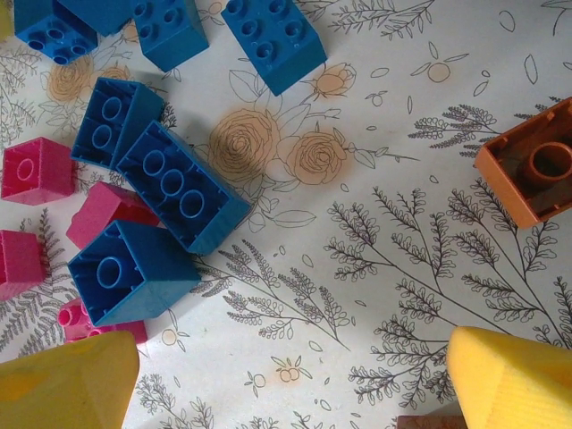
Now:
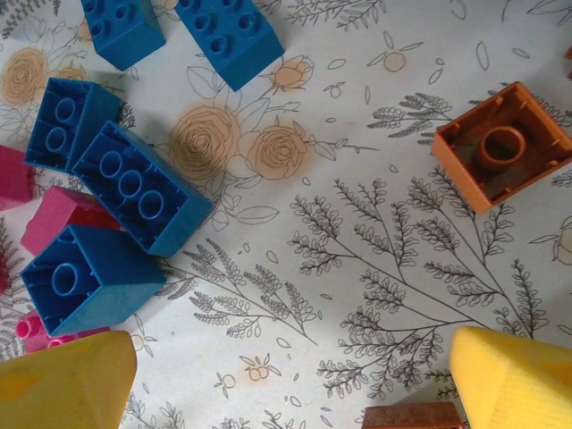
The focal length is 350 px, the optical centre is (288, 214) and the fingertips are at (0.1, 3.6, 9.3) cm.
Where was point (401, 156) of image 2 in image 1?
[442, 167]
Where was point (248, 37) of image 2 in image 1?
[294, 44]
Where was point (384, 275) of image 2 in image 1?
[420, 285]
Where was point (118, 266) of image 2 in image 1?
[159, 262]
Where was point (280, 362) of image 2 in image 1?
[311, 365]
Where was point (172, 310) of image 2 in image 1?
[205, 308]
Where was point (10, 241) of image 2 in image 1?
[52, 232]
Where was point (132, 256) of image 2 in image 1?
[173, 254]
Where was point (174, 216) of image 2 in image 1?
[215, 216]
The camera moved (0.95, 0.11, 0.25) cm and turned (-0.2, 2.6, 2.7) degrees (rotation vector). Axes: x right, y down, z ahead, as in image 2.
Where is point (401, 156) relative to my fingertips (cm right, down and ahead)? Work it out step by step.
In image 1: (442, 167)
Lens distortion: small
Without the rotation = (442, 167) rotated by (0.2, -2.6, -2.7) degrees = (421, 160)
Shift in x = 421 − 401 = 20 px
Pixels from centre = 421 − 288 = 133 px
Depth = (focal length × move right − pixels from centre × move ahead) / shift = (350 × 0.95 − 133 × 0.25) / 20 = (332.5 − 33.25) / 20 = 299.25 / 20 = 15.0 cm
Right of the camera = (x − centre x) × depth / focal length = (401 − 288) × 15.0 / 350 = 4.8 cm
Down from the camera = (y − centre y) × depth / focal length = (156 − 214) × 15.0 / 350 = -2.5 cm
From the fingertips = (right, down, depth) − fingertips = (4.8, -2.5, 15.0) − (0.1, 3.6, 9.3) = (4.7, -6.1, 5.7) cm
Is that point where the fingertips would close? no
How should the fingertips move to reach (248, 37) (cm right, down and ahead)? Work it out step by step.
In image 1: (294, 44)
Lens distortion: small
Without the rotation = (294, 44) rotated by (0.2, -2.6, -2.7) degrees = (270, 43)
Shift in x = 270 − 248 = 22 px
Pixels from centre = 270 − 288 = -18 px
Depth = (focal length × move right − pixels from centre × move ahead) / shift = (350 × 0.95 − (-18) × 0.25) / 22 = (332.5 − (-4.5)) / 22 = 337 / 22 = 15.3 cm
Right of the camera = (x − centre x) × depth / focal length = (248 − 288) × 15.3 / 350 = -1.7 cm
Down from the camera = (y − centre y) × depth / focal length = (37 − 214) × 15.3 / 350 = -7.7 cm
From the fingertips = (right, down, depth) − fingertips = (-1.7, -7.7, 15.3) − (0.1, 3.6, 9.3) = (-1.8, -11.3, 6.0) cm
Is that point where the fingertips would close? no
